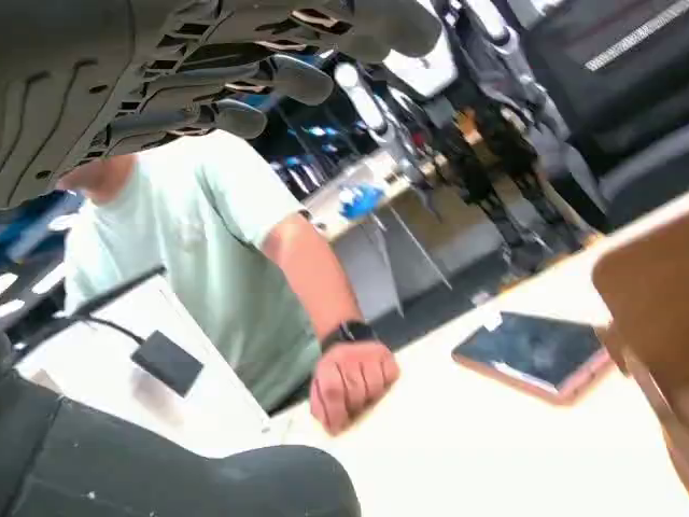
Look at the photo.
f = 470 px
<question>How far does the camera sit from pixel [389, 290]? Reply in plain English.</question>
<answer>269.0 centimetres.</answer>
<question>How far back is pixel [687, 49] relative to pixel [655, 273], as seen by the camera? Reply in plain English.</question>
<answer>Depth difference is 92.9 centimetres.</answer>
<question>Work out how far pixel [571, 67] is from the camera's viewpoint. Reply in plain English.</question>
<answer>Depth: 118.0 centimetres.</answer>
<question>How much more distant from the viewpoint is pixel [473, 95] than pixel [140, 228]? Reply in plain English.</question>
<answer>101.5 centimetres.</answer>
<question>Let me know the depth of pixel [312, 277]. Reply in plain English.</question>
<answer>64.6 centimetres.</answer>
